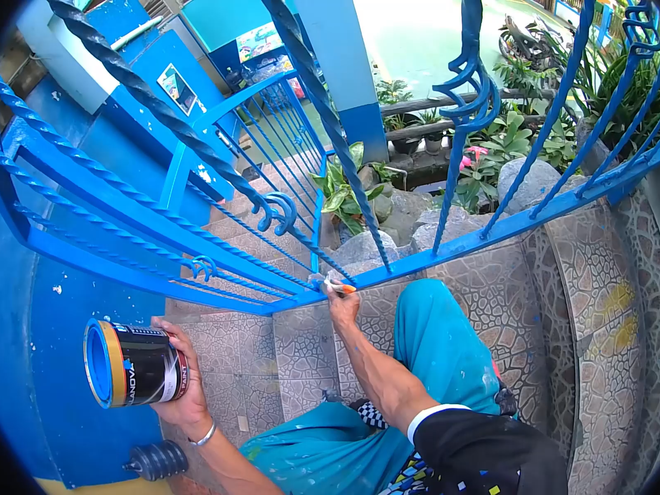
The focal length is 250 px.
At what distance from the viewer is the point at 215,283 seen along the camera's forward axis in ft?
5.314

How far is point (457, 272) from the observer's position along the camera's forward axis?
2.028ft

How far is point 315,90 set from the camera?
11.161 ft

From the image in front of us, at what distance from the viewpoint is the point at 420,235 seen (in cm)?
68.1

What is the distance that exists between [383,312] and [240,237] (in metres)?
1.455

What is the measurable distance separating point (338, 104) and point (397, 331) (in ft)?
5.813

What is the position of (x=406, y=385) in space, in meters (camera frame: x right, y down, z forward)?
(0.127, 0.238, 0.375)

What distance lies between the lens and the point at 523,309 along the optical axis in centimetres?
52.0

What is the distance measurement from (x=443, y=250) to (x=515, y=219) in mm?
185

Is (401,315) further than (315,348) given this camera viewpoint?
No

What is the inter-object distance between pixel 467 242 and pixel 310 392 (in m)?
0.828

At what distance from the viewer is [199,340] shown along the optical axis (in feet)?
4.494

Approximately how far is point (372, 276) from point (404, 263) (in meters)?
0.106

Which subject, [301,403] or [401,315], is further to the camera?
[301,403]

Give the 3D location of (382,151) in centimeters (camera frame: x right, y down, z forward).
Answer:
(47.9, -87.9, 217.6)

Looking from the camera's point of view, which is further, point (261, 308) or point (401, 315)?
point (261, 308)

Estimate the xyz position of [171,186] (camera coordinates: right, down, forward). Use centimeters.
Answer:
(-32.4, -12.1, 43.3)

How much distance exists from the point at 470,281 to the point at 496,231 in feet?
0.608

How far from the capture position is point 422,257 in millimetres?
577

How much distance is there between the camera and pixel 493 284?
1.886ft

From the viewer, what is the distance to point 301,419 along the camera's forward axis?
49.6 centimetres
